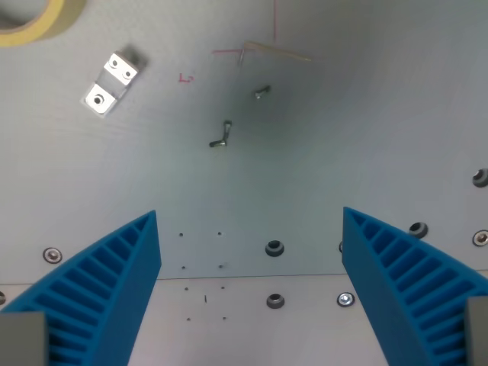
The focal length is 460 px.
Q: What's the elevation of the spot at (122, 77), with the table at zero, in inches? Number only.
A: 1.1
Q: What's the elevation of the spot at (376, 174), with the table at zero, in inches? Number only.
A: 0.0
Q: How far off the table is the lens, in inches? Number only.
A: 15.3
